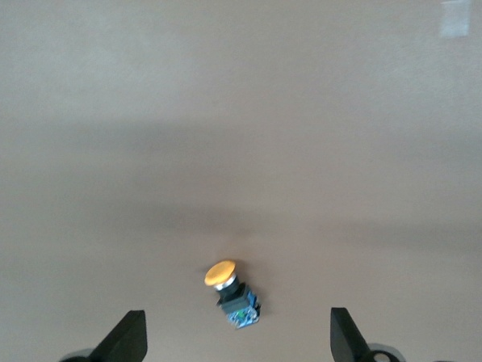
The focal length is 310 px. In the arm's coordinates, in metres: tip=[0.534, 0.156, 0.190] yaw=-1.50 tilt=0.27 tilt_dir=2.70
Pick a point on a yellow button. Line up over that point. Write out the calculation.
Yellow button: pixel (222, 271)
Where the gripper would land: (273, 198)
Offset right in the image ≈ -0.058 m
Offset up in the image ≈ -0.083 m
Image right, in the arm's axes = (cos(yaw), sin(yaw)) = (cos(-1.50), sin(-1.50)) = (0.071, -0.997)
Image up, in the arm's axes = (-sin(yaw), cos(yaw)) = (0.997, 0.071)
Move = offset right * image right + offset up * image up = -0.058 * (0.071, -0.997) + (-0.083) * (0.997, 0.071) = (-0.087, 0.052) m
Goal = tip + move = (0.534, 0.156) + (-0.087, 0.052) = (0.447, 0.208) m
Distance to move = sqrt((-0.087)^2 + 0.052^2) = 0.101 m
Lined up before the move (within 0.02 m)? 0.101 >= 0.02, so no
